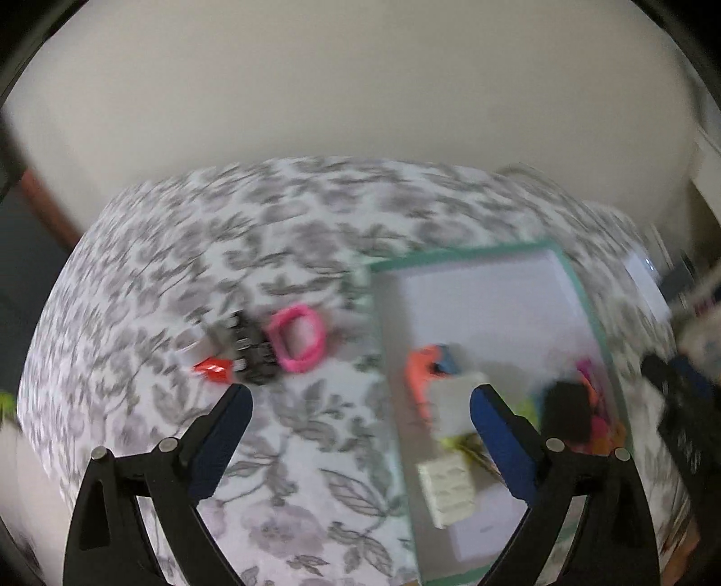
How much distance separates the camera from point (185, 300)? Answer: 0.293 meters.
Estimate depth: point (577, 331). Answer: 0.231 meters.
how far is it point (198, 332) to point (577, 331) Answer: 0.386 meters.
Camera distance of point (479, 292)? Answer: 0.262 meters.
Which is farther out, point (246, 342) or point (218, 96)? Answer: Point (218, 96).
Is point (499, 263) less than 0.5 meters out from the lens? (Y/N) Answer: Y.
